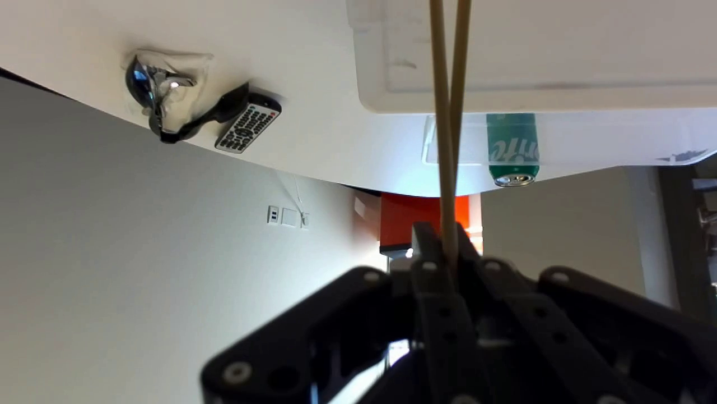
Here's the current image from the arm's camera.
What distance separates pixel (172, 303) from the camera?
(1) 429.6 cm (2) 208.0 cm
2
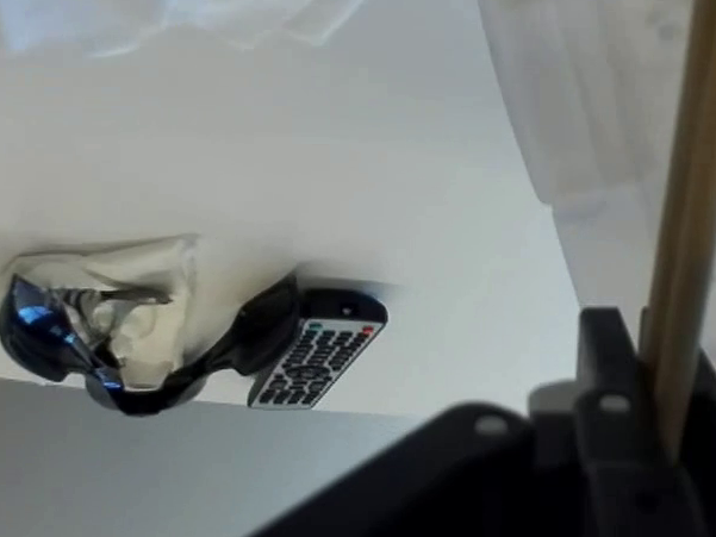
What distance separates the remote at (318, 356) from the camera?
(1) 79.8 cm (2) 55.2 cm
2
